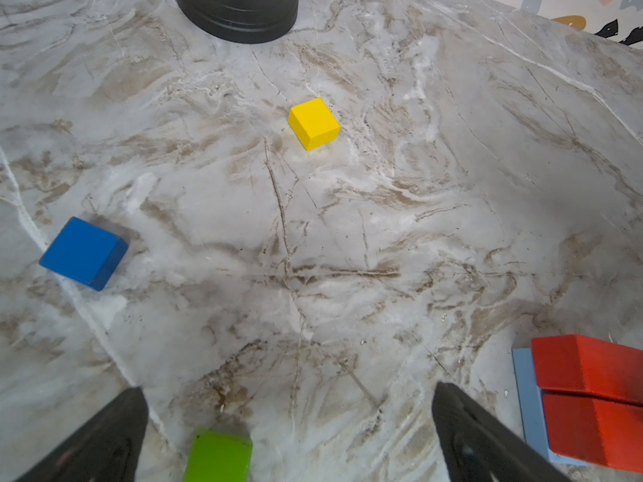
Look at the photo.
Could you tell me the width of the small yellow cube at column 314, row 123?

~0.032 m

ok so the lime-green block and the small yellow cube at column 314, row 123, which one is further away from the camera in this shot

the small yellow cube

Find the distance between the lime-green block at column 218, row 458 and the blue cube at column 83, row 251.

~0.124 m

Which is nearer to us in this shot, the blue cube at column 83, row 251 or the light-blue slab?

the blue cube

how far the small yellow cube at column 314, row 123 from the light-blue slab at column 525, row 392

~0.227 m

